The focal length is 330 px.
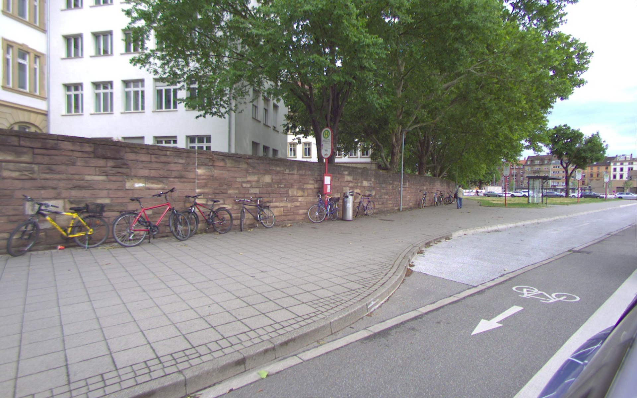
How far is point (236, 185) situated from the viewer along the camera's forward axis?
1003 cm

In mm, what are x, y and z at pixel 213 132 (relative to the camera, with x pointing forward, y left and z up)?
(19556, 5976, 3575)

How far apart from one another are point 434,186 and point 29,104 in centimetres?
2837

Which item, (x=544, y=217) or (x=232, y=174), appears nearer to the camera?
(x=232, y=174)

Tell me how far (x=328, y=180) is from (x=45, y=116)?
21221 mm

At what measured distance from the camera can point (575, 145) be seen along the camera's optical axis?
48048 mm

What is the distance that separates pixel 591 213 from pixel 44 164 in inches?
1152

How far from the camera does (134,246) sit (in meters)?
7.03

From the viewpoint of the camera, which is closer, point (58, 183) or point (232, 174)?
point (58, 183)

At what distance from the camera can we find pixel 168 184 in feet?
27.7

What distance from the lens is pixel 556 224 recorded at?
50.6ft

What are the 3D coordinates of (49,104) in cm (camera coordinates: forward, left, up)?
(2209, 1776, 582)

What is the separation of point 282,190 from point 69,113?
19.5 metres

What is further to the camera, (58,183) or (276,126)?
(276,126)

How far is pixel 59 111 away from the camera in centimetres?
2195

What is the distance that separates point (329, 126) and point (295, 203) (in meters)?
3.27

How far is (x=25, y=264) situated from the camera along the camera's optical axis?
544 cm

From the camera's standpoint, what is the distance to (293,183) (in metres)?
11.9

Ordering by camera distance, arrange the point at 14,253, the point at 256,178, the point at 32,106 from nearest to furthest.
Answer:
the point at 14,253 < the point at 256,178 < the point at 32,106

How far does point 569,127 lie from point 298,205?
177 feet

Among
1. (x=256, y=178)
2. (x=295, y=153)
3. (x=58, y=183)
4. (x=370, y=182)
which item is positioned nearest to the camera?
(x=58, y=183)

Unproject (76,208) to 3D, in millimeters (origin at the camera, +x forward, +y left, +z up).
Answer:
(6588, 4762, -247)

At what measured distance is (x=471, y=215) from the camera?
1665 centimetres
